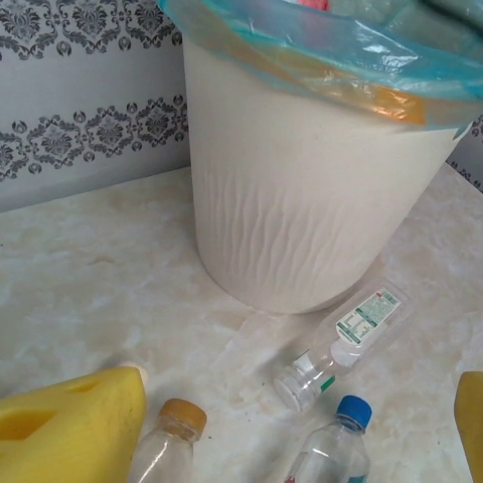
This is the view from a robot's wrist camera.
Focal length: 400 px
> Operator here: in the gripper camera, should I jog up or down to aim at the blue-capped bottle at (334,457)?
Should be down.
> For alignment with the blue-capped bottle at (334,457), would you move the gripper left or right?
My answer: right.
> Along the tool's pointing axis, how far past the tip is the blue-capped bottle at (334,457)?
Still 15.9 cm.
